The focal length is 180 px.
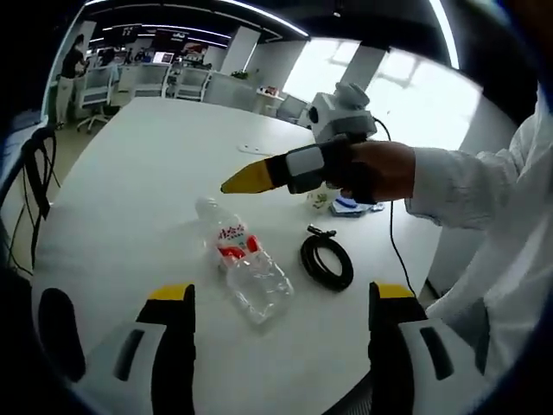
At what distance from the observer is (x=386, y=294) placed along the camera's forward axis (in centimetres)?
8.6

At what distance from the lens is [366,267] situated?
331 millimetres

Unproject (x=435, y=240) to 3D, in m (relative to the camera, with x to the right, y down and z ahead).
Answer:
(0.838, 0.194, 0.722)

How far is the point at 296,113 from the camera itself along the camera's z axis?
114.67 inches

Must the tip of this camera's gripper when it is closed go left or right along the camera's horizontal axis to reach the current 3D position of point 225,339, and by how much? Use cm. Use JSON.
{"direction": "left", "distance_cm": 5.6}

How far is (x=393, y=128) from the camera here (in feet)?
7.010

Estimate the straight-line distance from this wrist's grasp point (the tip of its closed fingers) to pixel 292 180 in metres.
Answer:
0.091

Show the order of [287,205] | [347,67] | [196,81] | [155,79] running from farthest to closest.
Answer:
[347,67], [196,81], [155,79], [287,205]

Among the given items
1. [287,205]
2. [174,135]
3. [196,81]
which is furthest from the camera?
[196,81]

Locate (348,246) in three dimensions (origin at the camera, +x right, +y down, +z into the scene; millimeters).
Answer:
(141, 88, 362)

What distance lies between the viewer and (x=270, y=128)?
843 millimetres

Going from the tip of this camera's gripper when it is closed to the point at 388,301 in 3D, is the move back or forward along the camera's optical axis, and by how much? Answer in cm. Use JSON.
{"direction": "back", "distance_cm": 4.6}

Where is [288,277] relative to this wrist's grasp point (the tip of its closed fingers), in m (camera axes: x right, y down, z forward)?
(0.011, 0.053, 0.121)

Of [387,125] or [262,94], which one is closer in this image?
[387,125]

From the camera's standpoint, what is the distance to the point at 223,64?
4006 millimetres

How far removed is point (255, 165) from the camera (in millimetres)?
165

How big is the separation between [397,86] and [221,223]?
3141mm

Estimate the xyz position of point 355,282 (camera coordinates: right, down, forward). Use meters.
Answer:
(0.131, 0.137, 0.287)

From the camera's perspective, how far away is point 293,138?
85.7cm

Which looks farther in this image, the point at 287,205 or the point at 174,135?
the point at 174,135

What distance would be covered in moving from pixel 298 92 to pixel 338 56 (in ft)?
4.342

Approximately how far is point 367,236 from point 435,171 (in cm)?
30.4

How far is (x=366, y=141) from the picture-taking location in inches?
7.01

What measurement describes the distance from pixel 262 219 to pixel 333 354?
247 mm

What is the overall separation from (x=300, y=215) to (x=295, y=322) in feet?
0.726

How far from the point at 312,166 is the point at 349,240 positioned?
272 millimetres

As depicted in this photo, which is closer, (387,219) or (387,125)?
(387,219)
